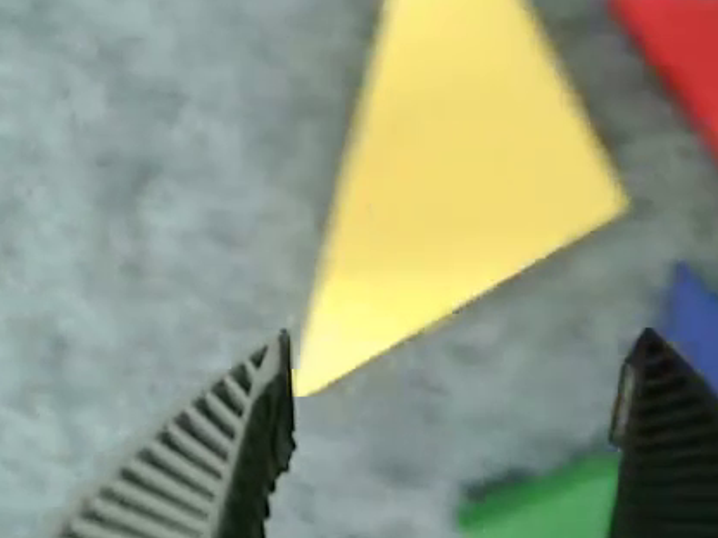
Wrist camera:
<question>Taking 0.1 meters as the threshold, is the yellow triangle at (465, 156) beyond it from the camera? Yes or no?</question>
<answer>yes</answer>
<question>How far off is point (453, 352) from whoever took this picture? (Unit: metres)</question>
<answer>roughly 0.157 meters</answer>
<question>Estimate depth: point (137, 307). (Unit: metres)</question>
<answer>roughly 0.153 meters</answer>
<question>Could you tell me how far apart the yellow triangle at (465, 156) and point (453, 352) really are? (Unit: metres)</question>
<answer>roughly 0.042 meters</answer>
